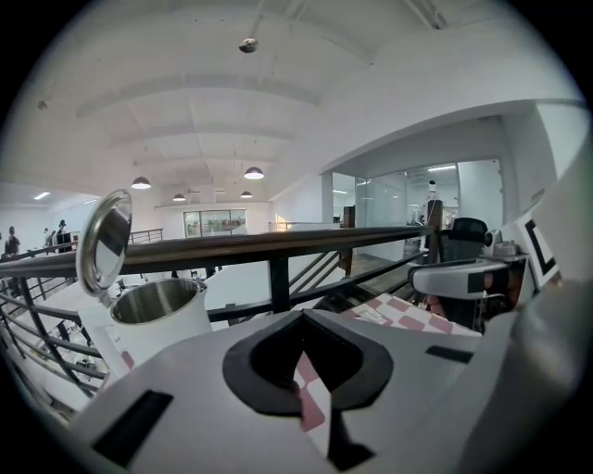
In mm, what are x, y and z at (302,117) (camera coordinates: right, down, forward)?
(94, -3001, 2771)

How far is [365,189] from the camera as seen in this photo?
3.927 metres

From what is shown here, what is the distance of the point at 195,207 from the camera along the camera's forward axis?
4.775 m

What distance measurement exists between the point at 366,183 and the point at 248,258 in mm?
4557

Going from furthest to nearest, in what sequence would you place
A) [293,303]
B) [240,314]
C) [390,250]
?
1. [390,250]
2. [293,303]
3. [240,314]

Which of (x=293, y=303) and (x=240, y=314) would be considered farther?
(x=293, y=303)

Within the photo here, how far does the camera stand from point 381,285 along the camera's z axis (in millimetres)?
2081

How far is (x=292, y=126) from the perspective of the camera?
3112 mm

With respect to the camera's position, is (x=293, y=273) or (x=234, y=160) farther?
(x=234, y=160)

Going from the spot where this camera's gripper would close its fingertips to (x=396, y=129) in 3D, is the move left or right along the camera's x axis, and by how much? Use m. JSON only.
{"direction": "right", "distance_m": 1.160}

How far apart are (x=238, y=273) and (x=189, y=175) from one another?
5305 mm

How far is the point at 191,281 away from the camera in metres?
0.174

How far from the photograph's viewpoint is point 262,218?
19.002 feet

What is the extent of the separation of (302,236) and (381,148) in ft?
7.593

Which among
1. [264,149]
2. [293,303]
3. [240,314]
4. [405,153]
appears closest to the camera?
[240,314]

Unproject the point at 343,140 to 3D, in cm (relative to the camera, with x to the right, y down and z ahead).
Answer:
(76.2, -170.6, 203.9)

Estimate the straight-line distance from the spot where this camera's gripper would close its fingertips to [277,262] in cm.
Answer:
30.4

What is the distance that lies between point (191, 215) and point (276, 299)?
6.161 metres

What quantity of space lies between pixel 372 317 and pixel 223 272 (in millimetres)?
1855

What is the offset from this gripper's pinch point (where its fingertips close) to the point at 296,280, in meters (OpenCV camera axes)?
(-0.047, 0.572, 1.953)

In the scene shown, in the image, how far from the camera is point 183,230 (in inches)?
186.38

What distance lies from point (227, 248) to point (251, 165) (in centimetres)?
560.7

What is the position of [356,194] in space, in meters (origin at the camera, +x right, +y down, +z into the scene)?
(1.696, -1.325, 3.851)

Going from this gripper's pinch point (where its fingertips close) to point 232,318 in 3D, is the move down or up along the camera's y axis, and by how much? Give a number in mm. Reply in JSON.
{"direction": "down", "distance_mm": 188}

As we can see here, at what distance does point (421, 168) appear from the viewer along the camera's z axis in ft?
7.970

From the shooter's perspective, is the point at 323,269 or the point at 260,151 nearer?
the point at 323,269

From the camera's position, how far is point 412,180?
107.08 inches
